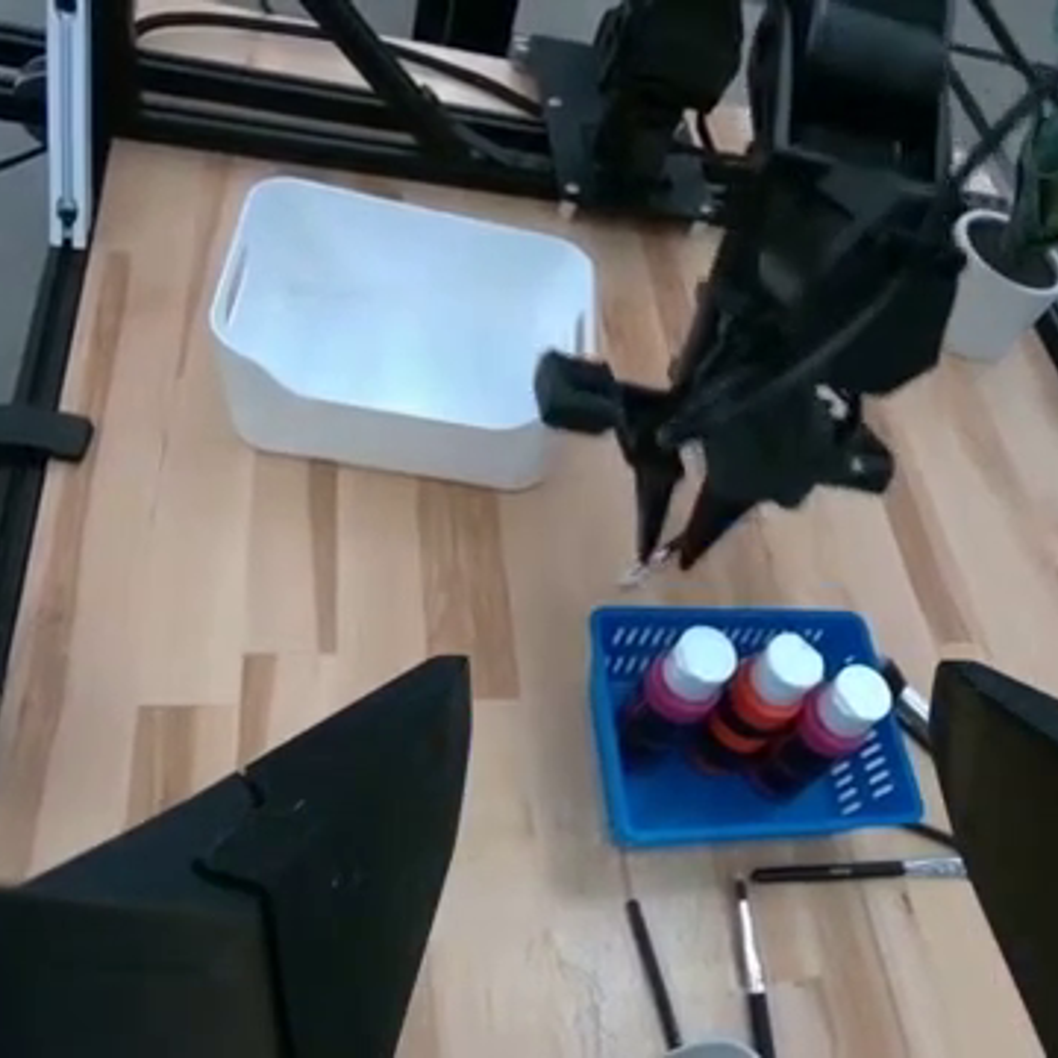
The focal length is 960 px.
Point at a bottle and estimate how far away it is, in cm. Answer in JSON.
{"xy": [683, 680], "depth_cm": 41.3}
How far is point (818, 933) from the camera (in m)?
0.465
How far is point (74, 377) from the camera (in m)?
0.516
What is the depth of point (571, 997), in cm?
41.6
